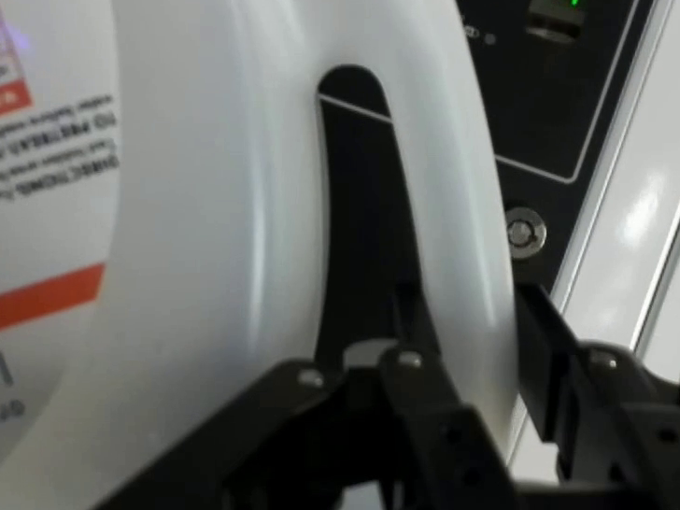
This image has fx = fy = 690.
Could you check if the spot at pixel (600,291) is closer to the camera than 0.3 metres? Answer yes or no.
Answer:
Yes.
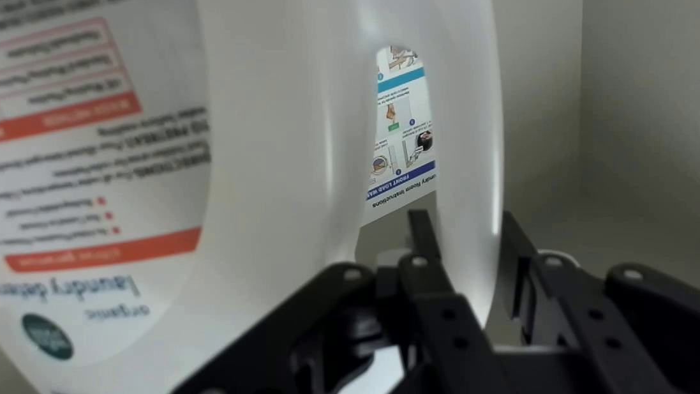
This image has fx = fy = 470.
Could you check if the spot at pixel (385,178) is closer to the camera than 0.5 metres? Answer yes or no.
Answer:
No.
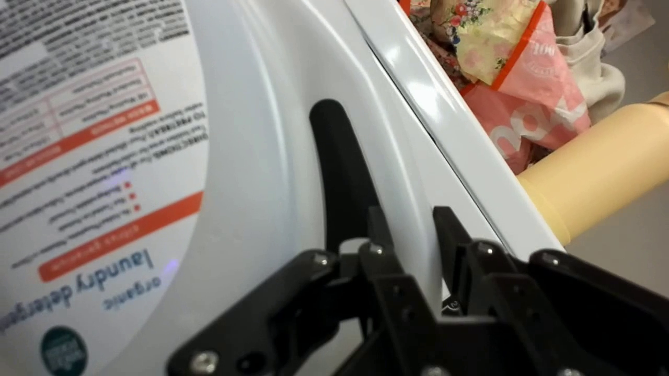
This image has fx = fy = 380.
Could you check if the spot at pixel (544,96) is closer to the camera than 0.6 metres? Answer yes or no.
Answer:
Yes.
